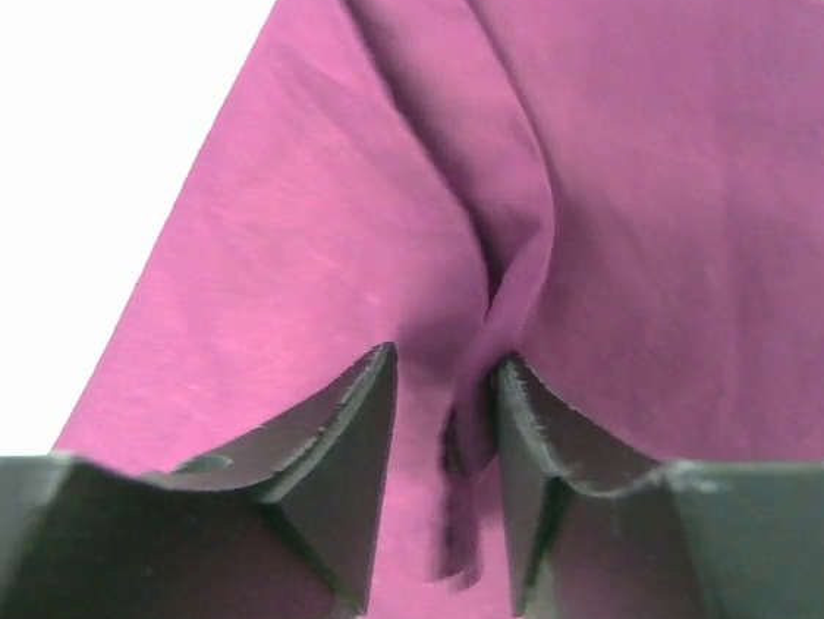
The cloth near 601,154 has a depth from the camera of 141 millimetres.
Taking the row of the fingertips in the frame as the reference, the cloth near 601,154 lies above it.
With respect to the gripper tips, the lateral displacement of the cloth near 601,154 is 38 millimetres right.
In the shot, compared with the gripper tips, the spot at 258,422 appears lower.
